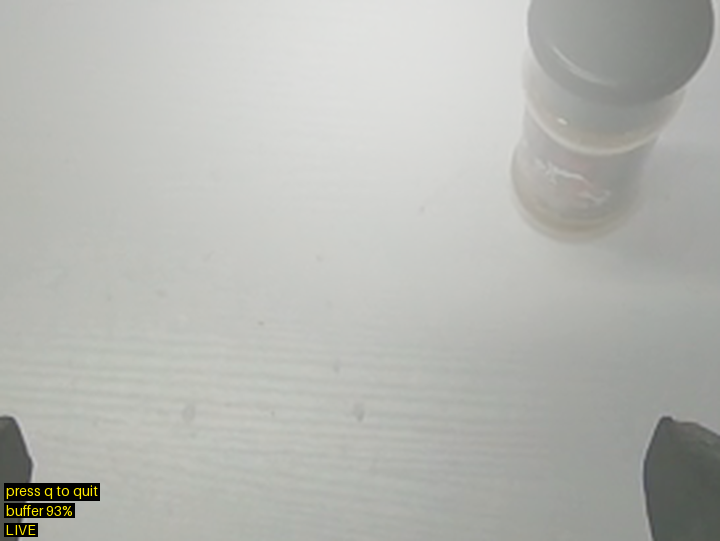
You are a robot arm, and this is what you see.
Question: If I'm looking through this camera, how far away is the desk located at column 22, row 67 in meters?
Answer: 0.359

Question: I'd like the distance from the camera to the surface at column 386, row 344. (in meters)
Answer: 0.320

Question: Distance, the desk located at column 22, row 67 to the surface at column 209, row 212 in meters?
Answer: 0.088

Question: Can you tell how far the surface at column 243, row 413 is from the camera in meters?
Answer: 0.318

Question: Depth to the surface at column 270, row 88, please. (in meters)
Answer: 0.348

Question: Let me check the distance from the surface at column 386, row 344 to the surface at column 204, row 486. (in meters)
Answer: 0.070

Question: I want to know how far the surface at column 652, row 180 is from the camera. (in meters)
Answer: 0.327

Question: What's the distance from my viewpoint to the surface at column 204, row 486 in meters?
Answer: 0.312

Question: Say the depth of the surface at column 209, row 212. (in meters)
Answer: 0.337

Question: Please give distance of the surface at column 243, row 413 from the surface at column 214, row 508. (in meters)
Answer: 0.030

